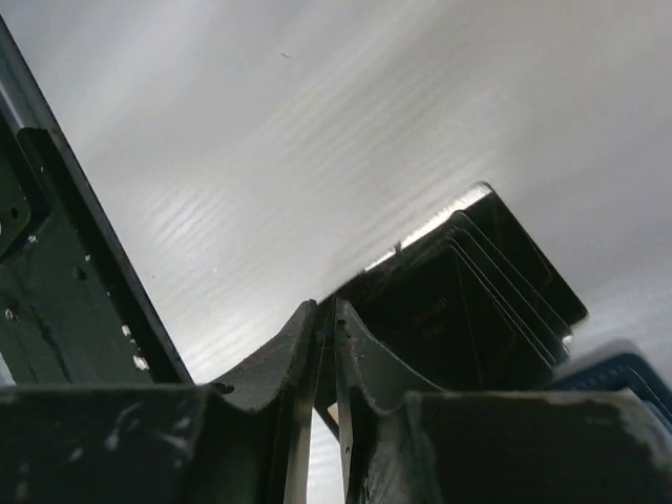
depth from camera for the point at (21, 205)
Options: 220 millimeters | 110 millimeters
220 millimeters
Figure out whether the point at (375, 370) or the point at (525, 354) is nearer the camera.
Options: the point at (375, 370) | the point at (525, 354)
the point at (375, 370)
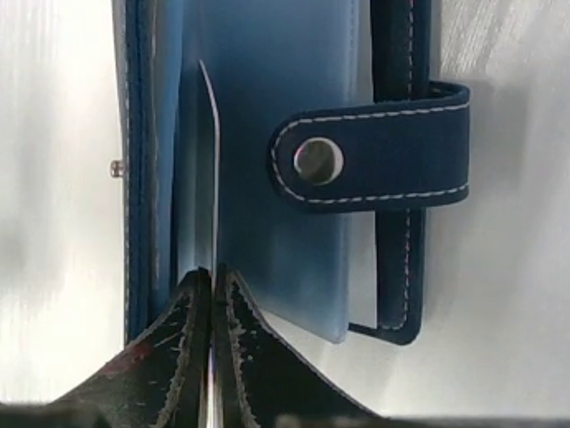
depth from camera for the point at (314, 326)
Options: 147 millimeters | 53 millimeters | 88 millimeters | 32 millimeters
147 millimeters
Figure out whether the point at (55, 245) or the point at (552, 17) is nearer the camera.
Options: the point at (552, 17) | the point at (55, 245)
the point at (552, 17)
